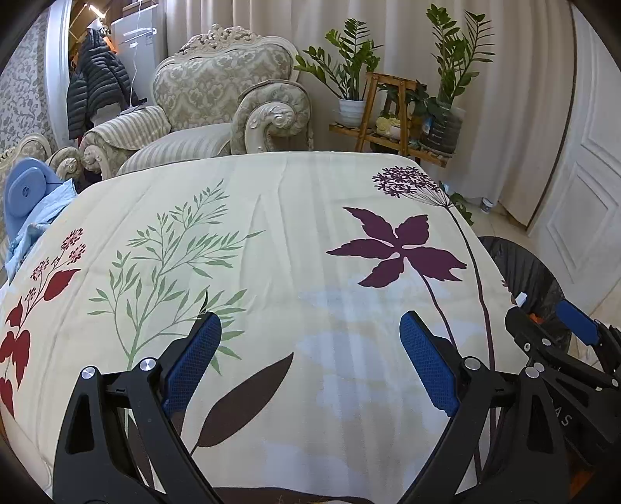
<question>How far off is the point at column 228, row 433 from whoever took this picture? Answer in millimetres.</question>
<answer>I'd say 109 millimetres.</answer>
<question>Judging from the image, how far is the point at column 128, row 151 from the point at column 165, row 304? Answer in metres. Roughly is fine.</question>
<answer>Best guess: 1.31 metres.</answer>
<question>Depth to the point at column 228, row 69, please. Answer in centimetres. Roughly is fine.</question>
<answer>Looks like 112 centimetres.</answer>
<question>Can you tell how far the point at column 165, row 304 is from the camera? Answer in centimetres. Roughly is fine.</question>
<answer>Around 18 centimetres.</answer>
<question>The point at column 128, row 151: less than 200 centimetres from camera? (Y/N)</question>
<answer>Y</answer>
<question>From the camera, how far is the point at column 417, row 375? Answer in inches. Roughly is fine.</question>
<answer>The camera is 5 inches from the point at column 417, row 375.</answer>
